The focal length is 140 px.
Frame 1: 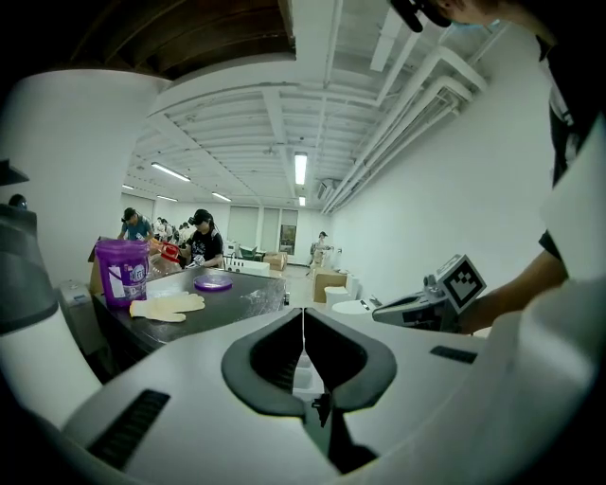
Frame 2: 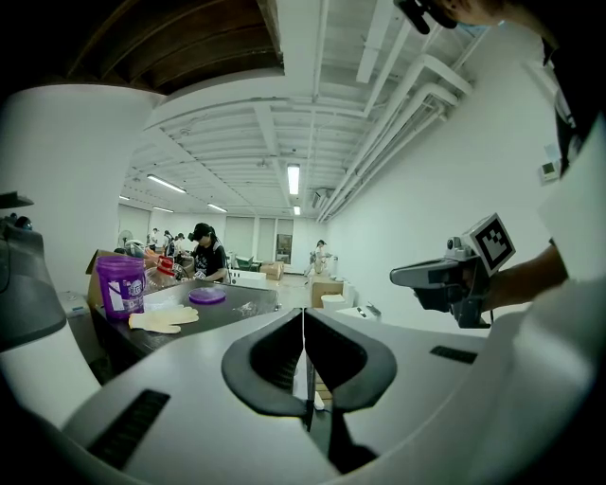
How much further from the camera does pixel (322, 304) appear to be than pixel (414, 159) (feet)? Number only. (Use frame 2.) 5.5
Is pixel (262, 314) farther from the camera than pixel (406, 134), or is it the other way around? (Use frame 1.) pixel (406, 134)
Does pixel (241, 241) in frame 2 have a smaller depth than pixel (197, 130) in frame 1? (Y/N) N.
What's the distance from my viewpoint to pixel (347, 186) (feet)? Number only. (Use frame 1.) 9.6
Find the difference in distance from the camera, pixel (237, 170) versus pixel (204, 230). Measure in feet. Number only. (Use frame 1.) 6.2
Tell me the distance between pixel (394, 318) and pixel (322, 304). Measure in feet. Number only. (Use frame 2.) 5.6
